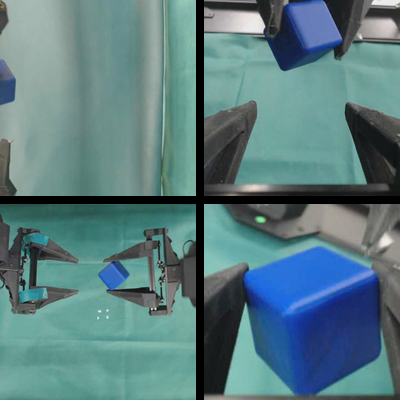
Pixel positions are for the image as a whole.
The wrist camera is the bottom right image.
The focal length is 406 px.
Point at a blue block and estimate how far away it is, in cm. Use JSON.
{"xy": [314, 316], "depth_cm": 13.4}
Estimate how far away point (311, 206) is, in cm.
69.2
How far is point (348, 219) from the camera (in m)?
0.736
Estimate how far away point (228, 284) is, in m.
0.127
